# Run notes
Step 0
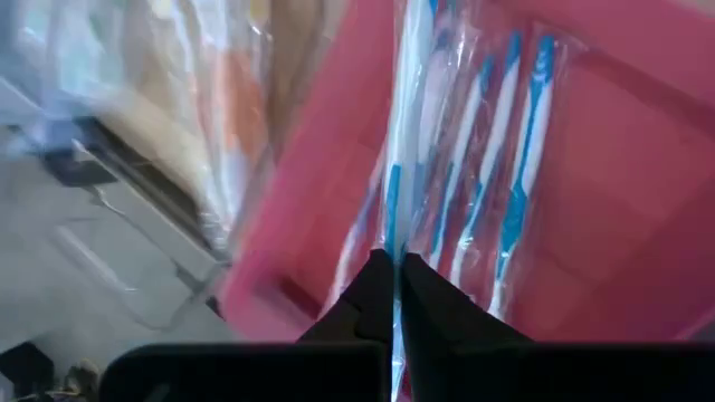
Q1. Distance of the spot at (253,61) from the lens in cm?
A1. 22.6 centimeters

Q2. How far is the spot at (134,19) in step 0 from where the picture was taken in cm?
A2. 29.2 centimeters

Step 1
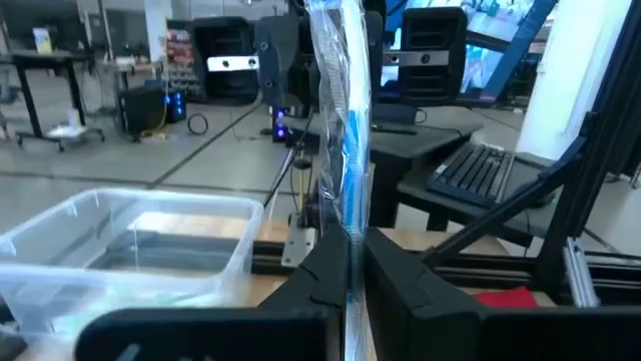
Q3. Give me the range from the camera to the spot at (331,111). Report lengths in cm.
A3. 10.9 centimeters

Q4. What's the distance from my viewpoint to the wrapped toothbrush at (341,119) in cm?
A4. 10.4 centimeters

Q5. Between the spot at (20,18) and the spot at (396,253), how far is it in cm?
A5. 421.5 centimeters

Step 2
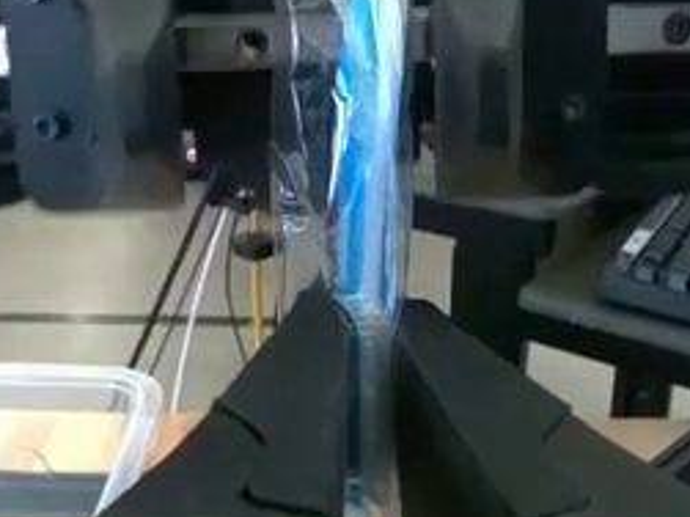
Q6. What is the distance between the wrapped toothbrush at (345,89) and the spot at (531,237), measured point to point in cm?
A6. 70.4 centimeters

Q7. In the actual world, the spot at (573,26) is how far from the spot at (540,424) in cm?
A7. 9.8 centimeters

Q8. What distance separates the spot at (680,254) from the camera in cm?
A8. 78.7 centimeters

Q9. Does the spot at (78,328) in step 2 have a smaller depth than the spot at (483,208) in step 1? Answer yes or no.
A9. no

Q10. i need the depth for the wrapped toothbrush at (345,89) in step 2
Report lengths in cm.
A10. 10.1 centimeters

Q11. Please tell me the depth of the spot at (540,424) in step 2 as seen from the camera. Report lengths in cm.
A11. 7.5 centimeters

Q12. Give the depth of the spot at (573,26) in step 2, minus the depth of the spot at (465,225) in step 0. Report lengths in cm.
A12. -5.6 centimeters

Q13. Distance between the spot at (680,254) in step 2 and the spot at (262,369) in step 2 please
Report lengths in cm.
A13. 76.1 centimeters

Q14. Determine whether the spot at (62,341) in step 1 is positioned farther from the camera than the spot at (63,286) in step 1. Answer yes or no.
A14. yes

